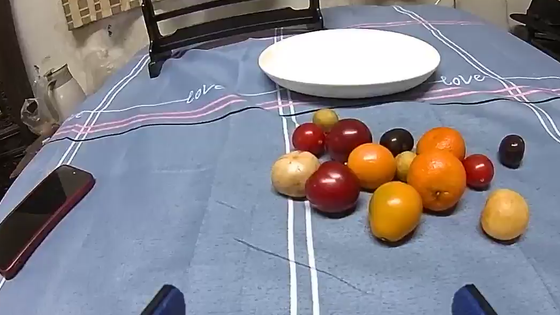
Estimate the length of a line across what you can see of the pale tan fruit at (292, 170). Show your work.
Physical span ≈ 3.8 cm
Endpoints: (282, 194), (302, 151)
Apparent span = √((302 - 282)² + (194 - 151)²) = 47 px
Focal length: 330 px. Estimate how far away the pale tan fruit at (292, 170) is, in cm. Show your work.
Depth = focal length × physical span / apparent span = 330 × 3.8 / 47 = 26.7 cm
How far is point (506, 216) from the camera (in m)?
0.201
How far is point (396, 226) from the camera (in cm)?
21.4
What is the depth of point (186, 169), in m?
0.308
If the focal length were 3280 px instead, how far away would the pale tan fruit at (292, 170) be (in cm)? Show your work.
Depth = focal length × physical span / apparent span = 3280 × 3.8 / 47 = 265.2 cm
